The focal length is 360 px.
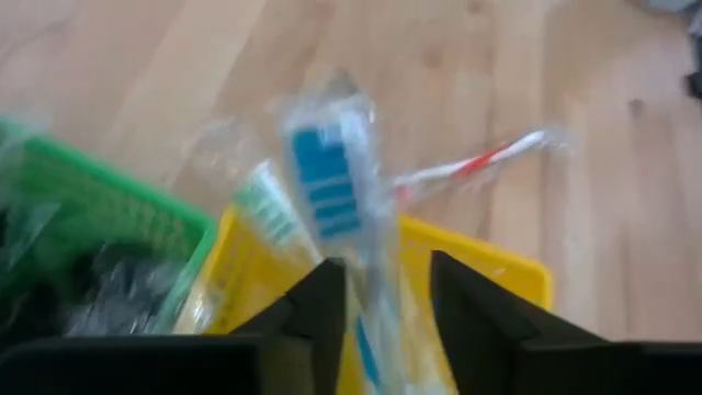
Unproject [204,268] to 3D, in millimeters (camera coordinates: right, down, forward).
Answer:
(-54, 24, 129)

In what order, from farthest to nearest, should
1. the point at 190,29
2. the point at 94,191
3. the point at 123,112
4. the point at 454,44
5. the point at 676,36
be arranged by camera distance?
1. the point at 676,36
2. the point at 454,44
3. the point at 190,29
4. the point at 123,112
5. the point at 94,191

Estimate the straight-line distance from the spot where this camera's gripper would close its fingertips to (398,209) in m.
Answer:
0.117

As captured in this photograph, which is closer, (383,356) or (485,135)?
(383,356)

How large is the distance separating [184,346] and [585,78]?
0.382 metres

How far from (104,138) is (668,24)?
0.539 m

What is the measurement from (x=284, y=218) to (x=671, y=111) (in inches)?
15.35

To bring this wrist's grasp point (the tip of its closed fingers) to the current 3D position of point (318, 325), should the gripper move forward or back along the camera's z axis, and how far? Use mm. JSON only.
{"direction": "back", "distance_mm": 45}

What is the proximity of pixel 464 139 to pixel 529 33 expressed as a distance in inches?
5.81

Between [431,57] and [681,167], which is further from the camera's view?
[681,167]

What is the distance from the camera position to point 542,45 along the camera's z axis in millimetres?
319

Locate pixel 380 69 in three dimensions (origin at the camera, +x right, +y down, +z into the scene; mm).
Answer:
(19, -97, 262)

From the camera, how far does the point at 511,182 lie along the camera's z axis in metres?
0.255

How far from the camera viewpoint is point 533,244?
24.1 centimetres

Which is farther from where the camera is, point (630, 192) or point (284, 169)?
point (630, 192)

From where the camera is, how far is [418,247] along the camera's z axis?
0.545 ft

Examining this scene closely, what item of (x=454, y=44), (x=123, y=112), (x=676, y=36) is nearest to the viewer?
(x=123, y=112)

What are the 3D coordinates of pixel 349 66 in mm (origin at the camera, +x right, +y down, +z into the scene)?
(-3, -97, 256)

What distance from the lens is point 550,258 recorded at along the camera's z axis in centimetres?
24.0

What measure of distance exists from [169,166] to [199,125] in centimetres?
3.1

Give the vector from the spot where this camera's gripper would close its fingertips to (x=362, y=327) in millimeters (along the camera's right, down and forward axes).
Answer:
(-7, 32, 34)

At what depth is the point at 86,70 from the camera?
20.7 cm

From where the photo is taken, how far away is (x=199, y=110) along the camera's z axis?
215mm

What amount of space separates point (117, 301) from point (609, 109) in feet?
1.239

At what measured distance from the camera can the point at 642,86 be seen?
1.096 ft

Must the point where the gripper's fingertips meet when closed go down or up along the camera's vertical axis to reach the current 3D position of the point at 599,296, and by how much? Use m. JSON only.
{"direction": "down", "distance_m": 0.046}

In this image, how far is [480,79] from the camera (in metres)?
0.284
